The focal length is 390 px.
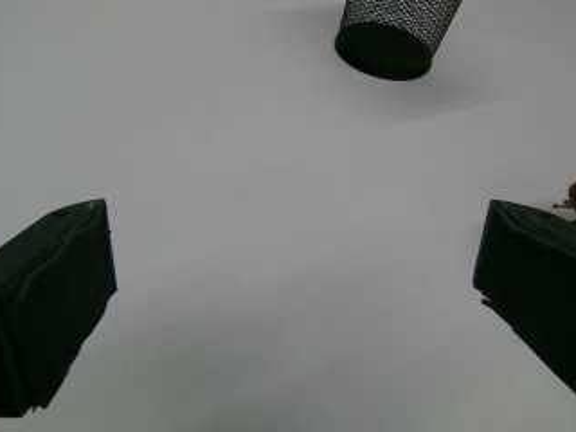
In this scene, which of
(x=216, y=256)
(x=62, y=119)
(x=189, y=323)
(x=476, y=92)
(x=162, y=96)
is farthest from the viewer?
(x=476, y=92)

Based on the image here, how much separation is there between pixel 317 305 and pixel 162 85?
7.32 inches

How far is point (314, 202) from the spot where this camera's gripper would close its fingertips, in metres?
0.111

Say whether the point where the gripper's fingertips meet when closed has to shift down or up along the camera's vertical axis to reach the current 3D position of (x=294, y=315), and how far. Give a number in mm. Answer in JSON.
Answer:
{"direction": "down", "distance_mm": 43}

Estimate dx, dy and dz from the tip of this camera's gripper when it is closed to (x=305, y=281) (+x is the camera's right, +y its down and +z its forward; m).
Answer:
(0.003, 0.030, 0.078)

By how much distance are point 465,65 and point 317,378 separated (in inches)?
12.06

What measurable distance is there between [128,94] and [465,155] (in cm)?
23.0

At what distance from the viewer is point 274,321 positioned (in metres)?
0.175

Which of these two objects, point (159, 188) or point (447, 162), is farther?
point (447, 162)

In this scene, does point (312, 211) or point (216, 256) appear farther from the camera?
point (312, 211)

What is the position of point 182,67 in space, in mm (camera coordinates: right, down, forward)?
(-78, -110, 284)

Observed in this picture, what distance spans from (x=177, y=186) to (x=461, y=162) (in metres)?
0.185

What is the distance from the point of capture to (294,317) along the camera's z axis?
17.7 centimetres

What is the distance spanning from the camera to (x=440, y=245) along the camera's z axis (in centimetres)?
21.7

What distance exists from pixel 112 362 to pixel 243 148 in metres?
0.140

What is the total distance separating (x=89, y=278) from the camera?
81 mm

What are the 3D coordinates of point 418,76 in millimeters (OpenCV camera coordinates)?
(105, -113, 321)

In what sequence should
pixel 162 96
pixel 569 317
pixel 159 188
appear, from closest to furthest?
pixel 569 317 → pixel 159 188 → pixel 162 96

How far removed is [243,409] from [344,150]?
166 millimetres

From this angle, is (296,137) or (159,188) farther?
(296,137)

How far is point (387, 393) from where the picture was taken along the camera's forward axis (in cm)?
16.4

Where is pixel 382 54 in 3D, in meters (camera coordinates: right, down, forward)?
(0.074, -0.127, 0.311)

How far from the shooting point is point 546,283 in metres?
0.076

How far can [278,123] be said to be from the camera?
0.260m

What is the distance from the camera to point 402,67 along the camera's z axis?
12.15 inches

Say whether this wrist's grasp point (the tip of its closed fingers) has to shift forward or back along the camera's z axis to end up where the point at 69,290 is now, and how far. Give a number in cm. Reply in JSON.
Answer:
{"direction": "back", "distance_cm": 3.9}

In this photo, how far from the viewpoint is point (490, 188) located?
253 millimetres
